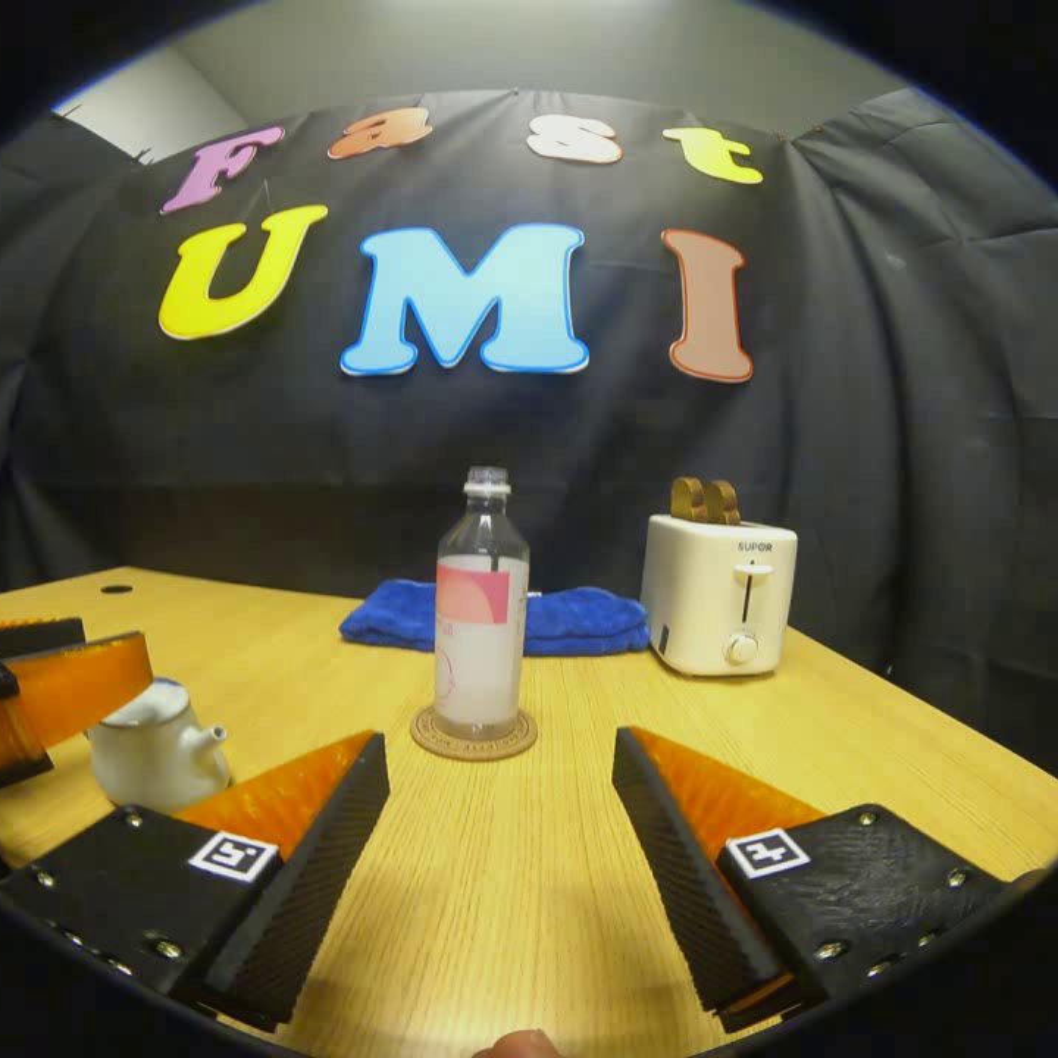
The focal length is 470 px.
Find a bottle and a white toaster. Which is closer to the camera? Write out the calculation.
Bottle: pixel (485, 548), depth ≈ 26.7 cm
White toaster: pixel (720, 567), depth ≈ 38.1 cm
Comparison: 26.7 < 38.1
Closer: bottle
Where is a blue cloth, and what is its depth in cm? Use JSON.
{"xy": [584, 622], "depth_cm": 49.7}
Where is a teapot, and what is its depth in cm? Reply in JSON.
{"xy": [159, 766], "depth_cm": 14.7}
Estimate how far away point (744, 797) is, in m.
0.09
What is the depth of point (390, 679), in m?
0.40
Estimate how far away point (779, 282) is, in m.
0.56
